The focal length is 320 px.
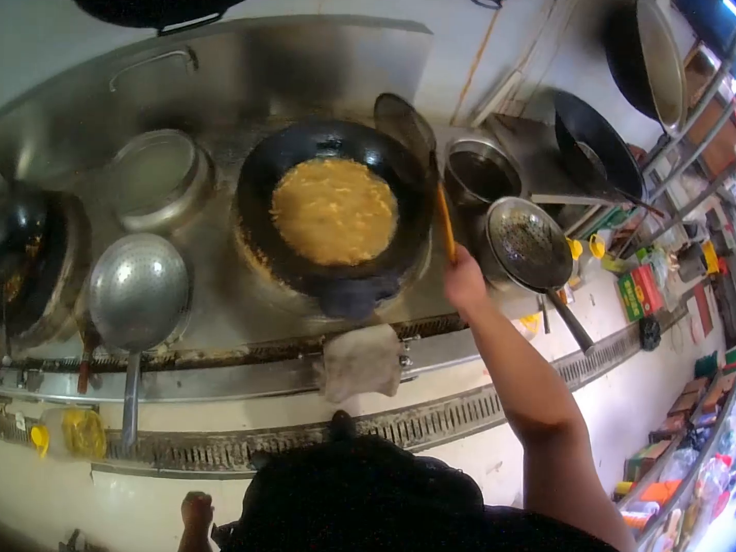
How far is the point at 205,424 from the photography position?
3.810ft

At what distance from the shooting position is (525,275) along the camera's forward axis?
734 mm

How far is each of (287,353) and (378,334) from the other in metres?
0.21

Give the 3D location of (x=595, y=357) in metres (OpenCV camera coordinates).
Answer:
(1.549, 0.539, 1.677)

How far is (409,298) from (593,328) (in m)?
1.77

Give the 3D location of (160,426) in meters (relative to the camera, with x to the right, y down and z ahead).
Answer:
(-0.918, 0.692, 1.088)

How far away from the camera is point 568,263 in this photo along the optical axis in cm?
74.3

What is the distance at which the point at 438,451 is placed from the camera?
129.8 cm

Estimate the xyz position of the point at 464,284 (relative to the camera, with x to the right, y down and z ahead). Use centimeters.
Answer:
(15.1, 1.3, 48.0)

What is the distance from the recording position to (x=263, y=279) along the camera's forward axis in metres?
0.70

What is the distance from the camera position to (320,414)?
132.9cm

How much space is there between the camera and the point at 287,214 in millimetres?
724

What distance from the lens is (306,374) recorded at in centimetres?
65.0

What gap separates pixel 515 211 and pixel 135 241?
3.358 ft

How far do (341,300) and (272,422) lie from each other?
0.87m

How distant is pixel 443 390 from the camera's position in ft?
4.77
